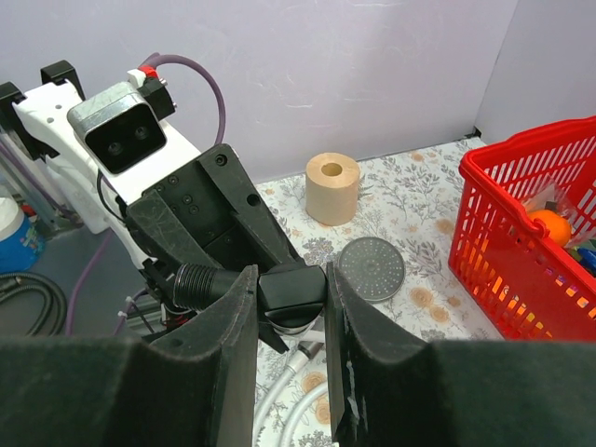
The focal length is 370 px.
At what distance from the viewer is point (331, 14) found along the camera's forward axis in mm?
669

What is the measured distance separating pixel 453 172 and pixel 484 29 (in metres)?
0.307

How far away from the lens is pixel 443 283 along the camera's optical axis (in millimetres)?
648

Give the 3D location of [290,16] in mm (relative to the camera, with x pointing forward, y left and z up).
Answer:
(653, 15, 380)

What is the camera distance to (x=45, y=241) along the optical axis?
75.2cm

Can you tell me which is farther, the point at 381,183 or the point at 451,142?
the point at 451,142

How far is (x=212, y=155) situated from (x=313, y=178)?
1.545 feet

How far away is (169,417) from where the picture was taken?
4.8 cm

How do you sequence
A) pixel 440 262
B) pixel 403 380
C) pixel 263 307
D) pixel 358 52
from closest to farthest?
pixel 403 380, pixel 263 307, pixel 440 262, pixel 358 52

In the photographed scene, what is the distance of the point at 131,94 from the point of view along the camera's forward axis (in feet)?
0.678

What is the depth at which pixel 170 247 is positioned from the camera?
212 millimetres

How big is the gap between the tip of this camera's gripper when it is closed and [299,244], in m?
0.573

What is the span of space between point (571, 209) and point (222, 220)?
697 millimetres

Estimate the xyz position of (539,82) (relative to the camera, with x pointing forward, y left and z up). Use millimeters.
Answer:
(752, -502, 302)

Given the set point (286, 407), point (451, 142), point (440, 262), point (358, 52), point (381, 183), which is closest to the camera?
point (286, 407)

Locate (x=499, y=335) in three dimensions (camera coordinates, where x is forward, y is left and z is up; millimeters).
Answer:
(581, -322, -173)

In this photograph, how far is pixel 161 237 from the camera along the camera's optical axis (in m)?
0.213

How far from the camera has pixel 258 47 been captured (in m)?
0.678

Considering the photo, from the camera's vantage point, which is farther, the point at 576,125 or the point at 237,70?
the point at 237,70

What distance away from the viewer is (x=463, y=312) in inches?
24.03

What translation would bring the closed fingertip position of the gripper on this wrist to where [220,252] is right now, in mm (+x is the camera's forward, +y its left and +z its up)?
(98, 51, 2)

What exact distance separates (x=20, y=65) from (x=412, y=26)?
0.709 metres

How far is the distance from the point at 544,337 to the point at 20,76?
2.938 ft

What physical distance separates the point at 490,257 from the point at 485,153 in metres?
0.151

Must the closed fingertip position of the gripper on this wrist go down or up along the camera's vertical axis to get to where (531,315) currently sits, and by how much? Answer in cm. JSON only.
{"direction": "down", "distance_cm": 10.1}

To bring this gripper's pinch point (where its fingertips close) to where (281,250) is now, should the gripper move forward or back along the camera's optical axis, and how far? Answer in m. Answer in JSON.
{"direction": "forward", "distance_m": 0.065}

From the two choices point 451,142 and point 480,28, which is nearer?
point 480,28
